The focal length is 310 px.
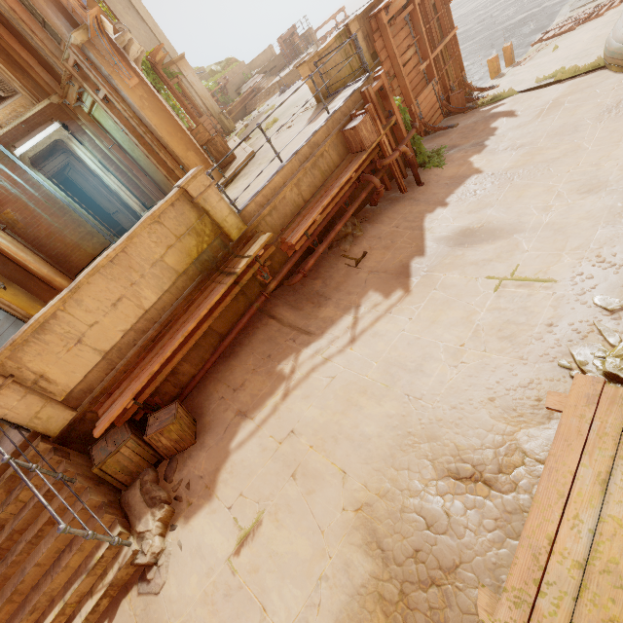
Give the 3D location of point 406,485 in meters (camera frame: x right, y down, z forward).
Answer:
(1.12, 2.04, 3.67)

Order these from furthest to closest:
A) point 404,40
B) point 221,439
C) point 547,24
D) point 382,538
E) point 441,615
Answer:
point 547,24 > point 404,40 > point 221,439 > point 382,538 > point 441,615

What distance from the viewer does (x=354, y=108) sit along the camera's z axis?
8438 millimetres

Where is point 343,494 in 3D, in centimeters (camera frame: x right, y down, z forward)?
(40, 233, 397)

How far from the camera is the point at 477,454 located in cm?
357

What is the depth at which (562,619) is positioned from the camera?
7.57 feet

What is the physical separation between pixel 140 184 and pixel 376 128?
897 centimetres

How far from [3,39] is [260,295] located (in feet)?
35.8

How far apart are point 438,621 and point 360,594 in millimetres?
772

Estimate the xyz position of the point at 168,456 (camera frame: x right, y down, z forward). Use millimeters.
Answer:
(-2488, 2522, 5434)

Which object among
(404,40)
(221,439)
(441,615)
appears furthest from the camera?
(404,40)

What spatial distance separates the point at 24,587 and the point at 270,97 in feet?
90.8

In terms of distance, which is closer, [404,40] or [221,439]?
[221,439]

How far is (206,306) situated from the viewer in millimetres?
5879

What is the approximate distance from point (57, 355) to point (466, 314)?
692cm

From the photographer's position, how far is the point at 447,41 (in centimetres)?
1302

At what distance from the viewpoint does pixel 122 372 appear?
5.74 metres

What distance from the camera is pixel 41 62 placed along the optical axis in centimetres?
959

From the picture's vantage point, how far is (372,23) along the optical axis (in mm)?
10586

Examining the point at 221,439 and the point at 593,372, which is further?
the point at 221,439

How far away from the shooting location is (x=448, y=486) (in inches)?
136

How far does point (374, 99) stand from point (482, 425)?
843cm

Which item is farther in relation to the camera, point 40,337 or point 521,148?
point 521,148
